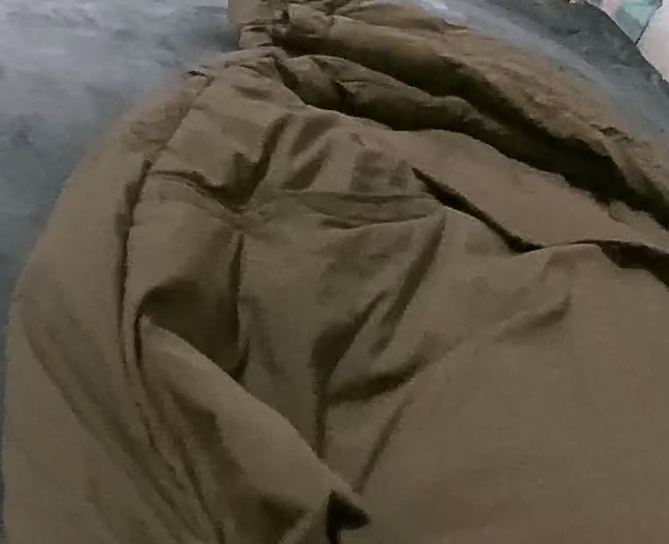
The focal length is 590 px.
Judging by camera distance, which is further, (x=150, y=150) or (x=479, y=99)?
(x=479, y=99)

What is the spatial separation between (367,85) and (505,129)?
9.5cm

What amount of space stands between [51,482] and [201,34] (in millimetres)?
380

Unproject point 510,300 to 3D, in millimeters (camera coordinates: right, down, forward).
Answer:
(65, 8, 211)

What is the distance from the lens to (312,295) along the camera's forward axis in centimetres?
17.8

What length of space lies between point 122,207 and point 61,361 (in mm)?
55

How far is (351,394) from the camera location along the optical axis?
0.172 meters

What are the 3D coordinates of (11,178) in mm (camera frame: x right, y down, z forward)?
(-133, -44, 220)

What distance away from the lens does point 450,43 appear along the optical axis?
1.206 ft

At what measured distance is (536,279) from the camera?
0.226 meters

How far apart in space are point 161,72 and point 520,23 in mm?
1331

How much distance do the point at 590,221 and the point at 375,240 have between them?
14.4 centimetres

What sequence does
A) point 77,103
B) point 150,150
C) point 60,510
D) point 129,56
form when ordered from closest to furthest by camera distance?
point 60,510, point 150,150, point 77,103, point 129,56

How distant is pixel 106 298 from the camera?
0.131 metres

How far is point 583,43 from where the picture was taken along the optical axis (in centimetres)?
153.4

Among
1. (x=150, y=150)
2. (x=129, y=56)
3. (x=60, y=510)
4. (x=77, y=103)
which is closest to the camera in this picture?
(x=60, y=510)

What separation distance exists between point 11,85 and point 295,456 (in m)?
0.246

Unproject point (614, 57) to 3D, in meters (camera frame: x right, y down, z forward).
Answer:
(0.861, -0.653, 1.533)

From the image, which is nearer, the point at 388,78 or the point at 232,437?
the point at 232,437

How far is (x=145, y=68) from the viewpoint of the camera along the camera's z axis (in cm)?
31.3

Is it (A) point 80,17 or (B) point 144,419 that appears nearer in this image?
(B) point 144,419

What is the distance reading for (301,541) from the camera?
10.4 centimetres

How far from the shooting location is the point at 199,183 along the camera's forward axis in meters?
0.180
